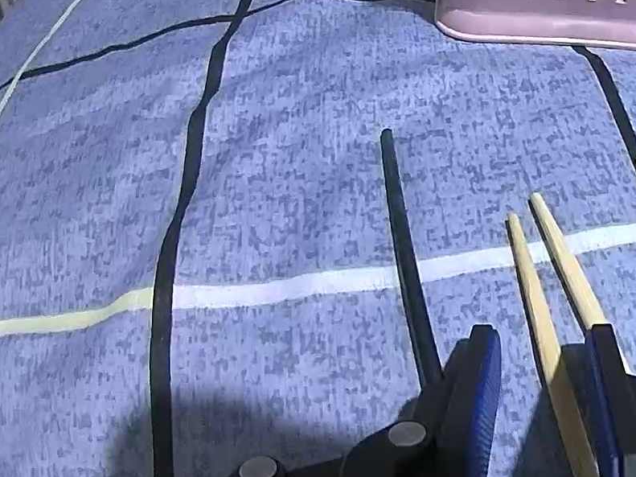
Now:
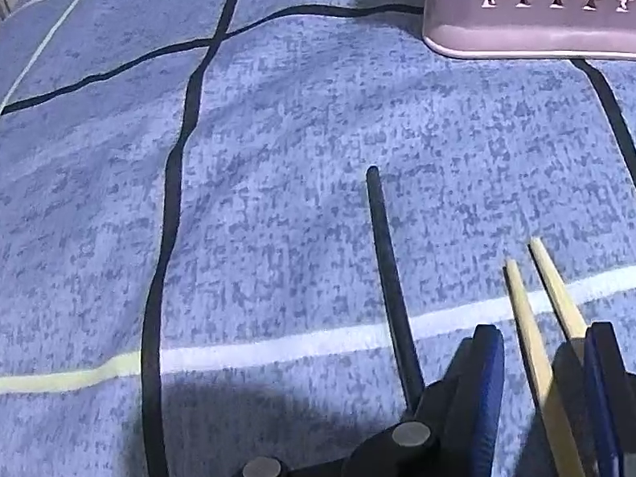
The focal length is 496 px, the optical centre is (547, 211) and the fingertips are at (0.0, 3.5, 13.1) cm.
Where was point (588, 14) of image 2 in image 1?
[590, 5]
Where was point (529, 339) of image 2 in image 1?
[529, 286]
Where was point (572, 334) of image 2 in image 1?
[570, 283]
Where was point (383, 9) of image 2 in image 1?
out of view
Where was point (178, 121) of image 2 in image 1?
[200, 85]
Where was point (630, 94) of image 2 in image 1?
[627, 77]
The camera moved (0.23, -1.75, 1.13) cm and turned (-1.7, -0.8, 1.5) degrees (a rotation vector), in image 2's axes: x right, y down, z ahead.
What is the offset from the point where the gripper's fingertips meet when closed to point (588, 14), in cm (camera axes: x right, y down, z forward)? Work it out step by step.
Same point in image 1: (590, 5)
Lens distortion: too large to triangulate
Depth ≈ 19.4 cm
Right of the camera ≈ 1.7 cm
Down from the camera ≈ -8.2 cm
Offset = (right, down, depth) - fingertips = (1.7, -8.2, 19.4) - (0.0, 3.5, 13.1) = (1.7, -11.7, 6.3) cm
If I closed now, would that point be between the fingertips? no
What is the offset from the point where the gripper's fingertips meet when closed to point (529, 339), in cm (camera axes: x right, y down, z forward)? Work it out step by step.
Same point in image 1: (529, 286)
Lens distortion: small
Without the rotation = (529, 286) rotated by (1.7, 0.8, -1.5) degrees = (538, 271)
Disparity in y = 271 - 339 = -68 px
Pixels from centre = 271 - 211 = 60 px
Depth = (focal length * move down - pixels from centre * move ahead) / disparity = (496 * (-1.75) - 60 * 1.13) / (-68) = (-868 - 67.8) / (-68) = -935.8 / (-68) = 13.8 cm
Right of the camera = (x - centre x) * depth / focal length = (529 - 547) * 13.8 / 496 = -0.5 cm
Down from the camera = (y - centre y) * depth / focal length = (339 - 211) * 13.8 / 496 = 3.6 cm
Offset = (right, down, depth) - fingertips = (-0.5, 3.6, 13.8) - (0.0, 3.5, 13.1) = (-0.5, 0.1, 0.7) cm
If I closed now, would that point be between the fingertips? maybe
